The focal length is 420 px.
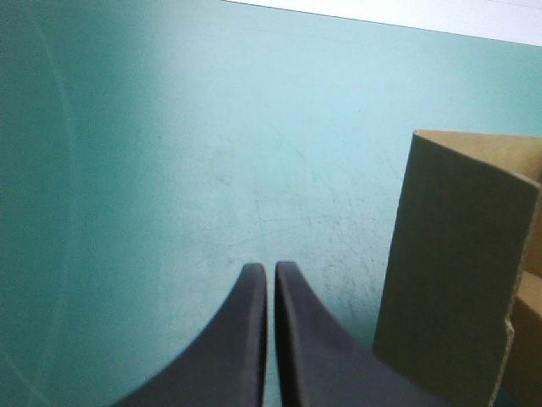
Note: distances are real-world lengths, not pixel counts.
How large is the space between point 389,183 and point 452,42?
33.4 centimetres

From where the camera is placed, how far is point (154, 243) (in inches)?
13.92

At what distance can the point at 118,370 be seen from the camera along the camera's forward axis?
29.4 centimetres

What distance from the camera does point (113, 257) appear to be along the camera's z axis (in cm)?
33.9

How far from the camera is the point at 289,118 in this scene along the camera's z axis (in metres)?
0.479

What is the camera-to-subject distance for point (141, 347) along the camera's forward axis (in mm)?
305

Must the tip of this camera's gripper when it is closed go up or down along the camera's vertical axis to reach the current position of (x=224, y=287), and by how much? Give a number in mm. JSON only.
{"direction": "down", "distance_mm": 55}

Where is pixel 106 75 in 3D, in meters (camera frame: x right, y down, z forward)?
(-0.173, -0.116, 0.454)

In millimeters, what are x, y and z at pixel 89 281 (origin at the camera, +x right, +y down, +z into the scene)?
(-137, 76, 324)

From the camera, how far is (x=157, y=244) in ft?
1.160

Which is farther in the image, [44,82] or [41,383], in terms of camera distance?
[44,82]

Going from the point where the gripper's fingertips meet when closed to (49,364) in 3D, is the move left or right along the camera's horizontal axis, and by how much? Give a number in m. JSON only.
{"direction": "left", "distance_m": 0.149}

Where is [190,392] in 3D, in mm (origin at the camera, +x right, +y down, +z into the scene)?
(-11, 30, 61)

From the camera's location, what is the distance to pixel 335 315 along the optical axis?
352 millimetres

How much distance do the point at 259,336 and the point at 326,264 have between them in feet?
0.993

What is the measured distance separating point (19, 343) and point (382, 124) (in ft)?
1.380

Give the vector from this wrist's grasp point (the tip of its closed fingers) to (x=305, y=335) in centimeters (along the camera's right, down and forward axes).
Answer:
(0.5, -0.3, -4.1)

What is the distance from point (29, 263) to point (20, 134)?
13.1 cm

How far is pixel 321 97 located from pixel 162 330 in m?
0.325

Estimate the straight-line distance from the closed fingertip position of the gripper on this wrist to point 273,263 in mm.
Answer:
250

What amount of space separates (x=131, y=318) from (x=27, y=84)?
0.870 feet

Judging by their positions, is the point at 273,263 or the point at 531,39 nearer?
the point at 273,263

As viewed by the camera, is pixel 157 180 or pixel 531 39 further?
pixel 531 39

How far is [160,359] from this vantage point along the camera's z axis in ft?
0.994

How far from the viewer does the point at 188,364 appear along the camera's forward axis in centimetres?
7.0

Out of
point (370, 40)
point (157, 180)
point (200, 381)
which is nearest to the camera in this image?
point (200, 381)

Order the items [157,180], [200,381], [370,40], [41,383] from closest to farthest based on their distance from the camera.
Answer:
[200,381], [41,383], [157,180], [370,40]
